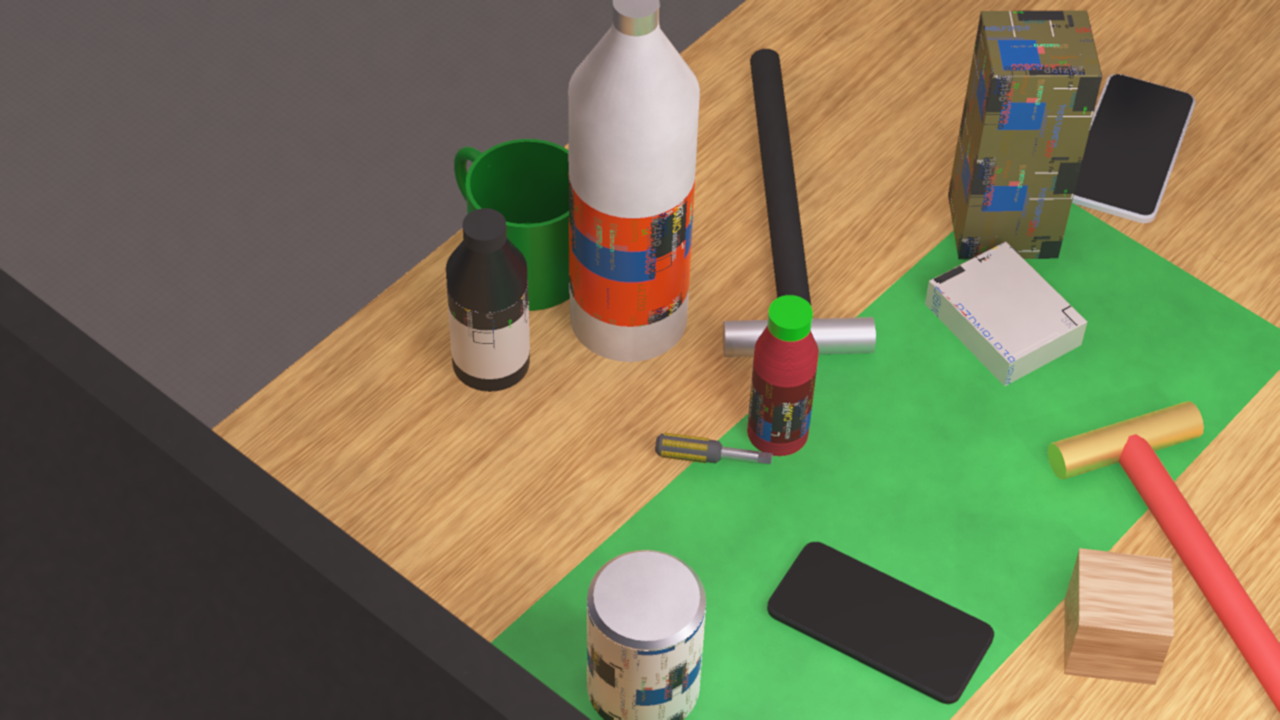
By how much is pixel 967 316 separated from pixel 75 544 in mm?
791

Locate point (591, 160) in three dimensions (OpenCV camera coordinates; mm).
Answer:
(-33, -134, 1518)

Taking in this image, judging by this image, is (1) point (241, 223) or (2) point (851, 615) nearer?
(2) point (851, 615)

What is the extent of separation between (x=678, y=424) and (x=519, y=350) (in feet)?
0.414

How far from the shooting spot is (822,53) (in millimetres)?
1881

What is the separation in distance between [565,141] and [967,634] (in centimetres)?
131.0

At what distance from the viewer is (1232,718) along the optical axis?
4.871 ft

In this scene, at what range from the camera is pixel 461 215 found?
2.626 metres

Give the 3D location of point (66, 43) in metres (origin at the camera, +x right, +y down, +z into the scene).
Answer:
(-0.708, -0.391, 2.797)

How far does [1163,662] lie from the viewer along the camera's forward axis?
4.848 ft

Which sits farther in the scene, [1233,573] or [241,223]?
[241,223]

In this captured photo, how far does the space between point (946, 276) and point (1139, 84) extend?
0.962ft

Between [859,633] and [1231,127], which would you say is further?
[1231,127]

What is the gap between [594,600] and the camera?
1.402 metres

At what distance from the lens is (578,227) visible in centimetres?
158.4

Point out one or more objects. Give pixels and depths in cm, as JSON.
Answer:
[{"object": "bottle", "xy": [631, 188], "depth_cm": 152.4}, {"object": "box", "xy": [1005, 313], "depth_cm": 166.6}]

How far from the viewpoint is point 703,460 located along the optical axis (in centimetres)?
159.9

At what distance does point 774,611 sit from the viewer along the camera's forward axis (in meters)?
1.521
